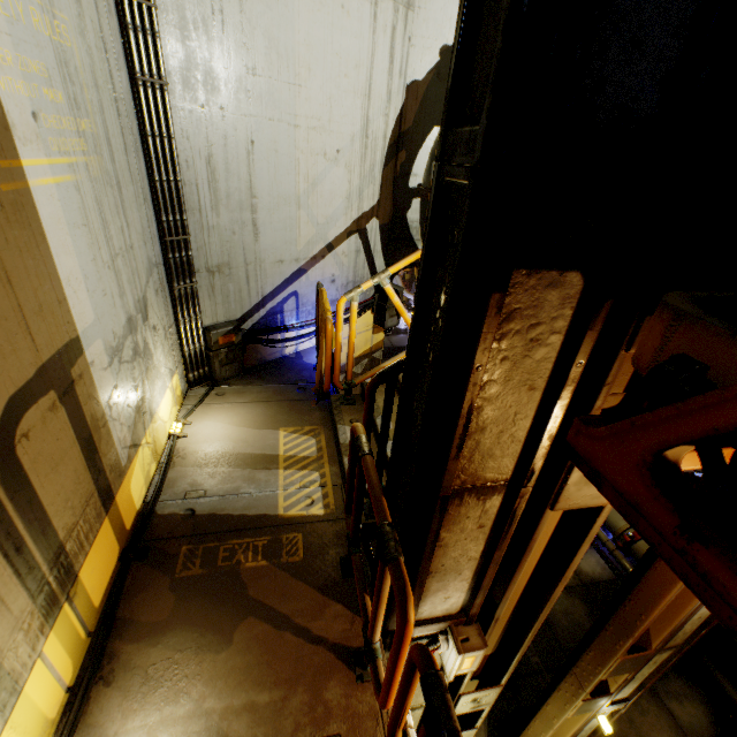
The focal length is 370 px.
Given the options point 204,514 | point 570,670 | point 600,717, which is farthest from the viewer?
point 600,717

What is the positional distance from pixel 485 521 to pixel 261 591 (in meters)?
1.86

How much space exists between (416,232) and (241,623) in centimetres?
647

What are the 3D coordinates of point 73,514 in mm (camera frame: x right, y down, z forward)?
(-1905, 940, 2377)

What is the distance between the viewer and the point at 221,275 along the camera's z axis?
16.0 feet

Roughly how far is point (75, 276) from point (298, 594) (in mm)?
2802

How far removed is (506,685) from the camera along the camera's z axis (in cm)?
746

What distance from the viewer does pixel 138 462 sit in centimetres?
343

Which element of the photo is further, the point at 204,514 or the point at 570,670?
the point at 570,670

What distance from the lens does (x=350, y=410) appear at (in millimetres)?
4613

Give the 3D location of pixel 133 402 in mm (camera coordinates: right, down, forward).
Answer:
(-2129, 307, 3332)

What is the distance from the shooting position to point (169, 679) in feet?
7.73

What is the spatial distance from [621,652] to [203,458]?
4732mm

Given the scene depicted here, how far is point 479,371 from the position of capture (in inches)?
61.2

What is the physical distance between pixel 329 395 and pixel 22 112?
3638 mm

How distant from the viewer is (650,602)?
338cm

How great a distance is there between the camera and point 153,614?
2672 mm

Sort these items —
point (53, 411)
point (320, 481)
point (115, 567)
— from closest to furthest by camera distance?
point (53, 411), point (115, 567), point (320, 481)

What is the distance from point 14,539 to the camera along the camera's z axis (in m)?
1.87

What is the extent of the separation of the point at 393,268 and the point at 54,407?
3.07 meters

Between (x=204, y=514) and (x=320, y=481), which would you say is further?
(x=320, y=481)

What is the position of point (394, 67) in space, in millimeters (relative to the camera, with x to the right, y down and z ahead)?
(388, -4514, 5523)

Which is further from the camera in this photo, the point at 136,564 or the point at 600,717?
the point at 600,717
